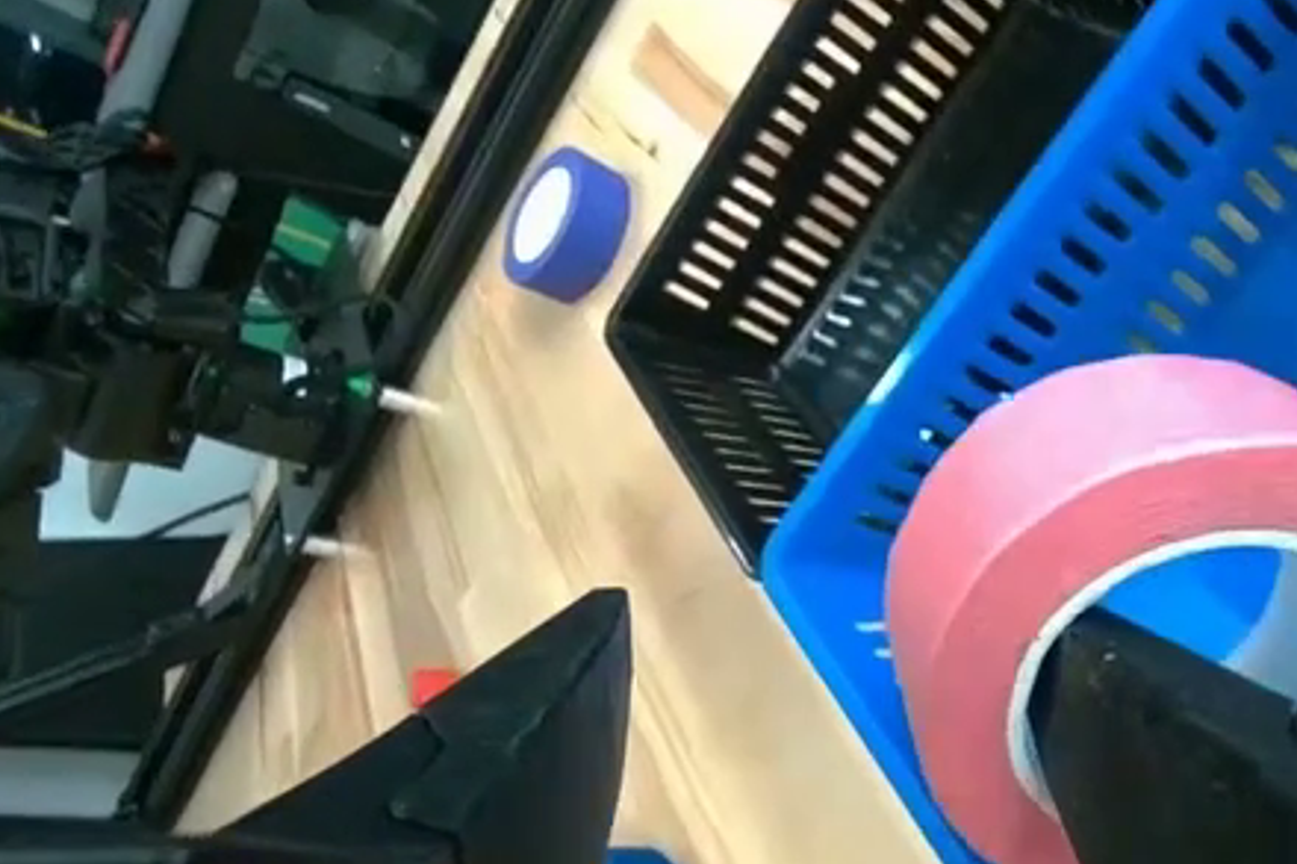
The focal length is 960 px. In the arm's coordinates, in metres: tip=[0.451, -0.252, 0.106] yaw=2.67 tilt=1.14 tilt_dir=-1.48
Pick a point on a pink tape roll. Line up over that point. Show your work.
Pink tape roll: pixel (1201, 605)
Going straight down, the gripper lands at: (1243, 758)
Error right in the picture ≈ 0.000 m
Error up in the picture ≈ 0.028 m
Picture right, in the arm's axes = (cos(yaw), sin(yaw)) = (cos(2.67), sin(2.67)) = (-0.891, 0.454)
Picture up, in the arm's axes = (-sin(yaw), cos(yaw)) = (-0.454, -0.891)
Move = error right × picture right + error up × picture up = 0.000 × (-0.891, 0.454) + 0.028 × (-0.454, -0.891) = (-0.013, -0.025) m
Goal = tip + move = (0.451, -0.252) + (-0.013, -0.025) = (0.438, -0.277) m
Length of the move = √((-0.013)² + (-0.025)²) = 0.028 m
Already lined up (within 0.02 m)? 0.028 ≥ 0.02, so no
